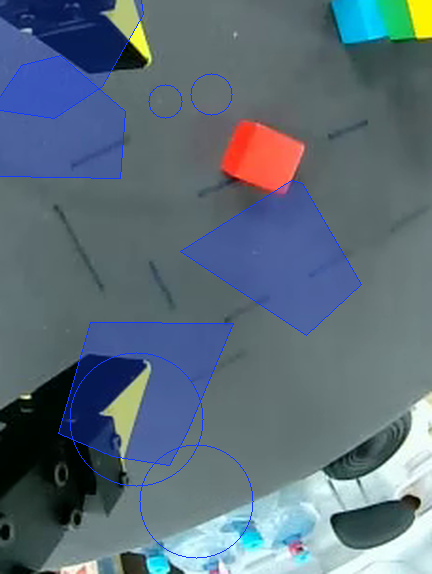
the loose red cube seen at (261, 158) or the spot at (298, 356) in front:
the loose red cube seen at (261, 158)
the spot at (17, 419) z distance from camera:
7.8 cm
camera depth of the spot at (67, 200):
20.6 cm
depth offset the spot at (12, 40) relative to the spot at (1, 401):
-8.4 cm
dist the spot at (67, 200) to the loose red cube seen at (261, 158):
10.8 cm
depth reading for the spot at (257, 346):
27.9 cm
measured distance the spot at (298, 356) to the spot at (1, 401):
22.2 cm
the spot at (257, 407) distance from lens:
30.4 cm
